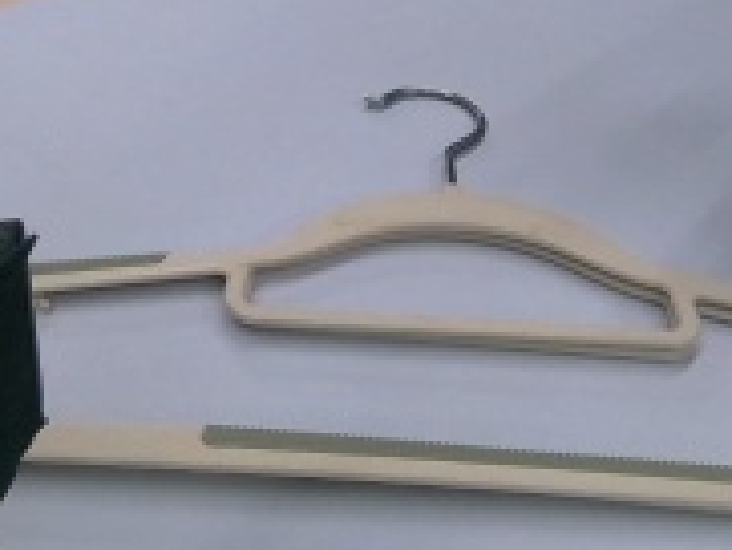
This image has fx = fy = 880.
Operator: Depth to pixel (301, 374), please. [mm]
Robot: about 279 mm
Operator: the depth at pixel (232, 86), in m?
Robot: about 0.394 m
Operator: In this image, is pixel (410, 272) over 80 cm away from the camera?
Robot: nope
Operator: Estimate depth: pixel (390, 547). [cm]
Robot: about 23.9 cm
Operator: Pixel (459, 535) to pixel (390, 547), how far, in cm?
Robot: about 1.9 cm
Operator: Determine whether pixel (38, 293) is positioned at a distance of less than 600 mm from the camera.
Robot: yep
